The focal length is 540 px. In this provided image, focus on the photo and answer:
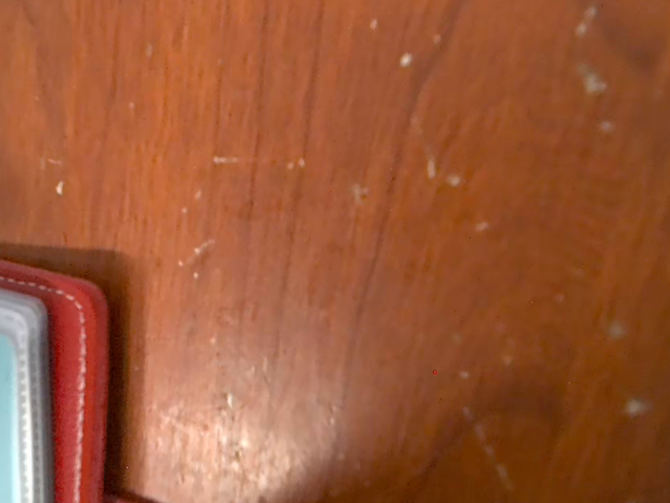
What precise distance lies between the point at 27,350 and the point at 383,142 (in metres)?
0.07

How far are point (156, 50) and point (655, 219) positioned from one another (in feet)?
0.23

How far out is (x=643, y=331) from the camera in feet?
0.24

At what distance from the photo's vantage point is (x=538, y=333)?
0.07m

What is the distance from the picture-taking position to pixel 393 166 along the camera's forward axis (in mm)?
77

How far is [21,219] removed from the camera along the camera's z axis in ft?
0.31

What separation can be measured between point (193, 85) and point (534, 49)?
0.05 meters

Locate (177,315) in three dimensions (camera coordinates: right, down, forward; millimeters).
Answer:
(-27, 10, 89)

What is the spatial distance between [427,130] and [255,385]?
44mm

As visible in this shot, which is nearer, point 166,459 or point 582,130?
point 582,130

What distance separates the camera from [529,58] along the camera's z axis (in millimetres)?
72

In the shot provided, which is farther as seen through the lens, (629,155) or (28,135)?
(28,135)

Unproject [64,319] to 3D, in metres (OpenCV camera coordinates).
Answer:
(-0.047, 0.011, 0.085)

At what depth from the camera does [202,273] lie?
86 mm

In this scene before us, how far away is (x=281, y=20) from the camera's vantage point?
0.08 m

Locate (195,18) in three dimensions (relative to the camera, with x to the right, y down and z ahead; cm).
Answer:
(-2.2, -3.3, 8.2)

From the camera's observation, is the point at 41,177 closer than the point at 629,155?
No

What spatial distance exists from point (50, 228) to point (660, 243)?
93mm

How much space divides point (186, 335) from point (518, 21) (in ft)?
0.21

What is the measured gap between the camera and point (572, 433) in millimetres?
75

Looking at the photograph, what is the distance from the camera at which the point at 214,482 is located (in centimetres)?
9.0
